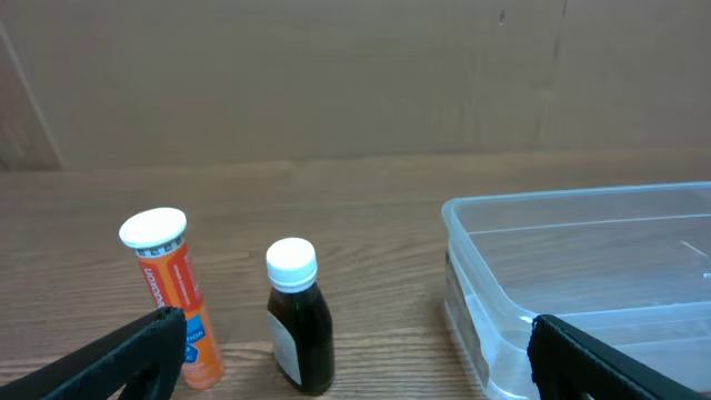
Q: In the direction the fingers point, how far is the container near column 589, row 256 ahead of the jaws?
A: 21.0cm
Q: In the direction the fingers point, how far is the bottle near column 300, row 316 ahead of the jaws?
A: 9.6cm
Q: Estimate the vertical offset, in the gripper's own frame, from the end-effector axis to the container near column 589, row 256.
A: Down 12.3cm
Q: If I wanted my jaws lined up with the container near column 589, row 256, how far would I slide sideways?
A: Right 21.9cm
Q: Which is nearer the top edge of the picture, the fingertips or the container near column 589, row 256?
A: The container near column 589, row 256
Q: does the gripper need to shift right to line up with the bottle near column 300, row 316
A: No
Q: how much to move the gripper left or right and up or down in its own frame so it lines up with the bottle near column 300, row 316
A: Left 3.4cm, down 8.8cm
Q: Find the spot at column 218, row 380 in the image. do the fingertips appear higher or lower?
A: Higher
